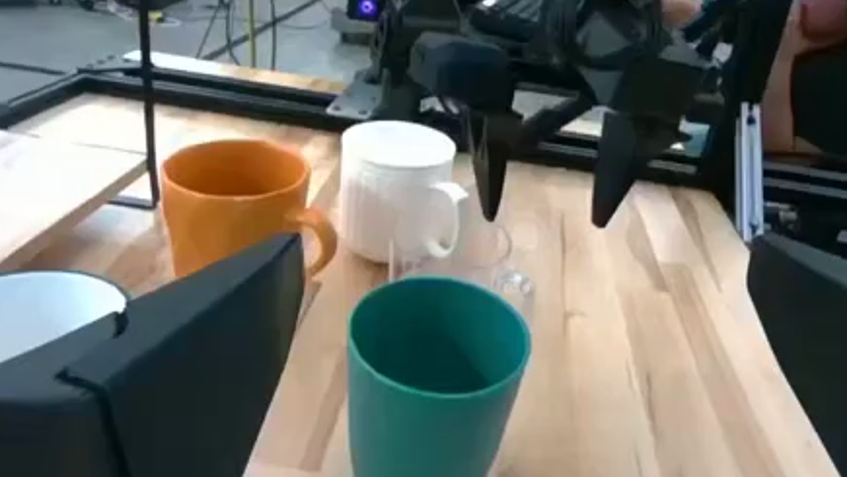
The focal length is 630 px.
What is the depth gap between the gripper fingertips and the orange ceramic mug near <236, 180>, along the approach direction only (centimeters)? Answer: 29.9 cm
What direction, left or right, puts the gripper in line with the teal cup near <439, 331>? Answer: left
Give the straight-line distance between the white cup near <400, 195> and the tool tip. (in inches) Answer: 13.7 in
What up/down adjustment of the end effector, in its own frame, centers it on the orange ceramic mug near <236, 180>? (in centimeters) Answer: down 11.0 cm
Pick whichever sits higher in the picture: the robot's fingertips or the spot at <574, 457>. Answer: the robot's fingertips
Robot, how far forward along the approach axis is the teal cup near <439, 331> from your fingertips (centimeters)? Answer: 16.2 cm
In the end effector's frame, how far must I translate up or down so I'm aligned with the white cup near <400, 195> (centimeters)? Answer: down 13.0 cm
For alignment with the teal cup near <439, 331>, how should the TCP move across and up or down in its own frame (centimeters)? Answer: left 2.7 cm and down 13.3 cm
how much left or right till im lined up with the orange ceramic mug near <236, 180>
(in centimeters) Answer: left 17.2 cm
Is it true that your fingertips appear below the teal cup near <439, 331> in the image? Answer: no
